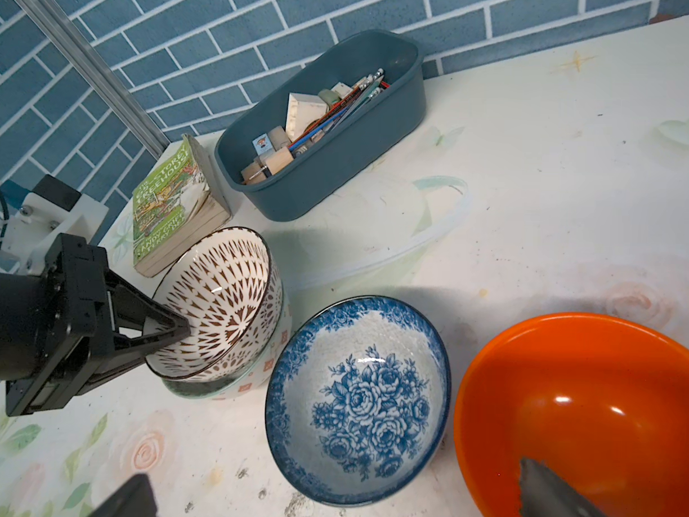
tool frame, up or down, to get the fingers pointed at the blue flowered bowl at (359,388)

Move down.

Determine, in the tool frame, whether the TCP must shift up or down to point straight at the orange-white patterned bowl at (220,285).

You'd move down.

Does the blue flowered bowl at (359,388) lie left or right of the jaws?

From what I can see, right.

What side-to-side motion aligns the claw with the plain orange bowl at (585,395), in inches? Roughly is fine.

5in right, roughly.

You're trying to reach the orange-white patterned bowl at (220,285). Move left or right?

I'm going with left.

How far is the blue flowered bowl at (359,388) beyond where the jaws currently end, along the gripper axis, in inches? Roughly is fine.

About 6in.

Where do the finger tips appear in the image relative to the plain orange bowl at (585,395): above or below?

The finger tips appear below the plain orange bowl at (585,395) in the image.

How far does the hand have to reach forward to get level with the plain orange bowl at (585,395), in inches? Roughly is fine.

Close to 4in.

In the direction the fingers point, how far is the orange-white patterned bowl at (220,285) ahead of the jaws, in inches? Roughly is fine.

Around 9in forward.

